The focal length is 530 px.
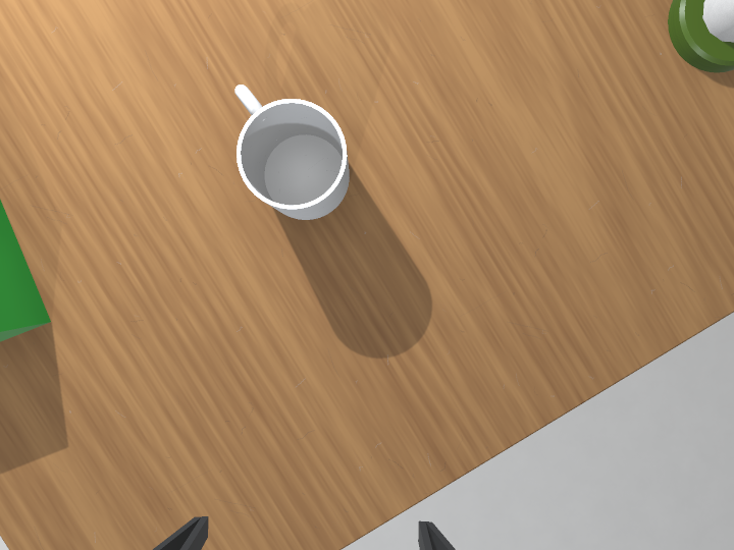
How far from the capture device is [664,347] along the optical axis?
48.6 centimetres

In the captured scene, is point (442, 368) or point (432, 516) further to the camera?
point (432, 516)

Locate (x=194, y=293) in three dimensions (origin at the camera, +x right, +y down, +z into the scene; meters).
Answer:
(-0.155, 0.017, 0.478)

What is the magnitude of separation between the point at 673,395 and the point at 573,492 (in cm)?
29.4

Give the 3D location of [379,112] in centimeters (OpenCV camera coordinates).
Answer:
(1.1, -14.5, 47.6)

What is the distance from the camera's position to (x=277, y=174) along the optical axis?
47.2cm

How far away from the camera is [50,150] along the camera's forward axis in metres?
0.473

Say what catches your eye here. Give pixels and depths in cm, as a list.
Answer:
- mug (293,156): 47.2 cm

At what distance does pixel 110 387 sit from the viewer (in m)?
0.479

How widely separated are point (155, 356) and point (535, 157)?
0.386m

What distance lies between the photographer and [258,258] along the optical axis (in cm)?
47.8

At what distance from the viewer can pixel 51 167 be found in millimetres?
473

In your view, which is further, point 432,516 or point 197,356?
point 432,516

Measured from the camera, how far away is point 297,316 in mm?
480

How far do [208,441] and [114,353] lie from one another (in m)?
0.115

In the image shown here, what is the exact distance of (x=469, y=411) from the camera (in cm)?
48.5

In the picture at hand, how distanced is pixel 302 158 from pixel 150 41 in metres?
0.169
